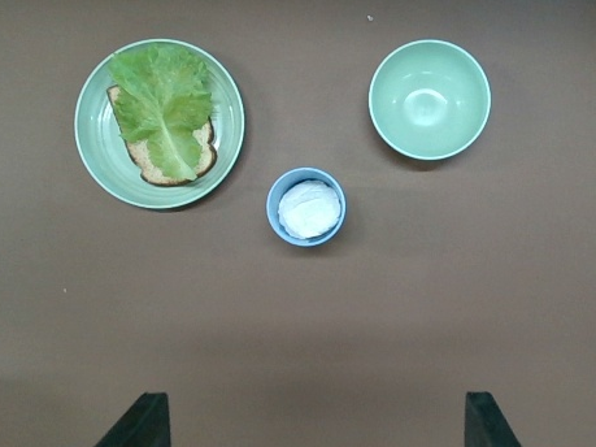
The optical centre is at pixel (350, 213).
<question>Report x, y, z in millimetres for the light-blue cup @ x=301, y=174, relative to the camera, with axes x right, y up, z backward.</question>
<answer>-52, 41, -537</answer>
